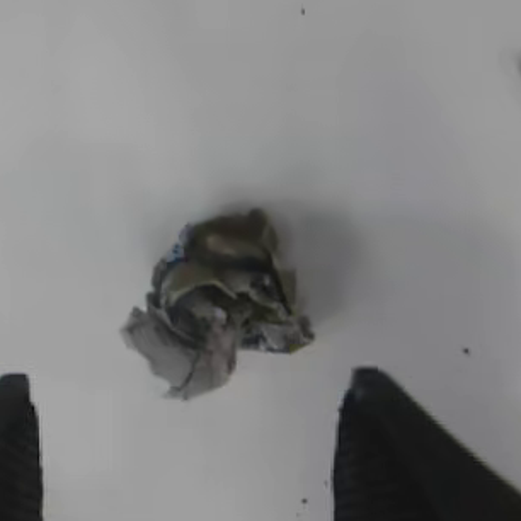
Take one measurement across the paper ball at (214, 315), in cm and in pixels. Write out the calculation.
Actual size ≈ 2.8 cm
Edges: (178, 239), (236, 362)
Size in pixels = √((236 − 178)² + (362 − 239)²) = 136 px
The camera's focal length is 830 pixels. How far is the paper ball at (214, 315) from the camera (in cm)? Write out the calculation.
Distance from the camera = focal length × actual size ÷ size in pixels = 830 × 2.8 ÷ 136 = 17.1 cm
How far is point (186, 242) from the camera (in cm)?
17.1
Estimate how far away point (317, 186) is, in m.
0.178
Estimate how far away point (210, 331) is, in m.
0.160
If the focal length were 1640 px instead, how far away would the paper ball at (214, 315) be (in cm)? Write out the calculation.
Distance from the camera = focal length × actual size ÷ size in pixels = 1640 × 2.8 ÷ 136 = 33.8 cm
